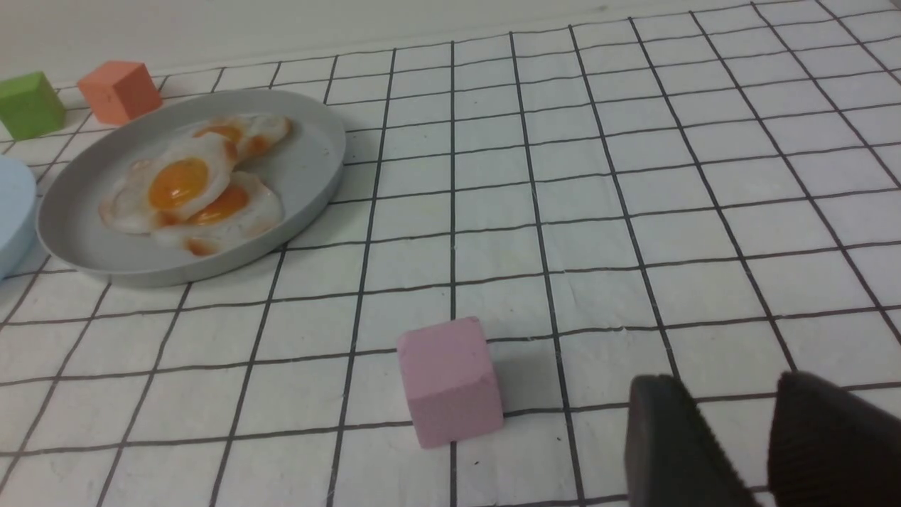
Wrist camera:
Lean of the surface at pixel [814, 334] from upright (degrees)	90
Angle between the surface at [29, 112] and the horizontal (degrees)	89
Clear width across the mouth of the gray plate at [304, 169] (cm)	18
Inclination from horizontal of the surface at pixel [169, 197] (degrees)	20
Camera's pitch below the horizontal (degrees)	42
